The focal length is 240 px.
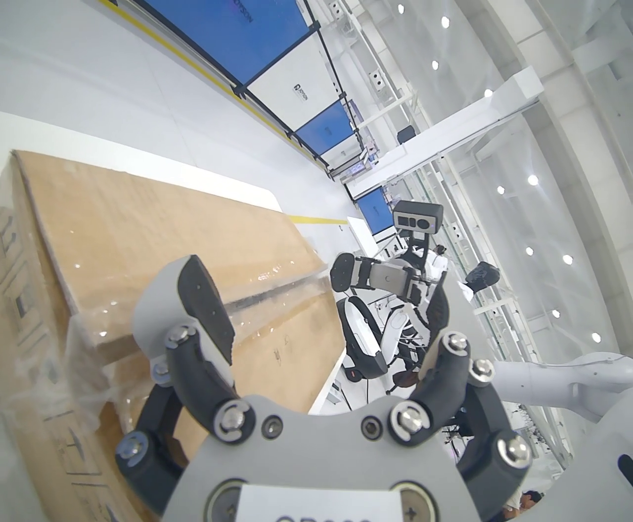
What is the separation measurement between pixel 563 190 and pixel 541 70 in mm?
3364

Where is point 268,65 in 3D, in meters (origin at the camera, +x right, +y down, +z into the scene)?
(-0.607, -2.170, 2.529)

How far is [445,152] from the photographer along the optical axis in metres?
6.721

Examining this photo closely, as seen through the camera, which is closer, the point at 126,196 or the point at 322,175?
the point at 126,196

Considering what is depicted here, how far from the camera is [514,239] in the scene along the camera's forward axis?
7.394 meters

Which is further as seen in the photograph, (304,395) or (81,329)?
(304,395)

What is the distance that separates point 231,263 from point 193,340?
0.513 ft

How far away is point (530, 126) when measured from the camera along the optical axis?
639.5cm

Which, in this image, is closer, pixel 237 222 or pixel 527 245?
pixel 237 222

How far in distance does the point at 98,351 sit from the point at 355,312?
2.014 metres

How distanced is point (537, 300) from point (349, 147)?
7536 millimetres

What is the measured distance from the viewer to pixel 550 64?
16.650ft

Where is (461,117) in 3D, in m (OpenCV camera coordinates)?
(3.743, -3.875, 6.186)

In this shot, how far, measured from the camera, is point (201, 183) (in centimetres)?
50.1

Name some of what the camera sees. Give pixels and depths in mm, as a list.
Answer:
- box [149, 233]: 160 mm

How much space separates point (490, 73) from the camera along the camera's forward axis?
6.201 meters

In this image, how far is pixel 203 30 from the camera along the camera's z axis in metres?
1.887

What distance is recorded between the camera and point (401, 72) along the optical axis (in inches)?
275.48
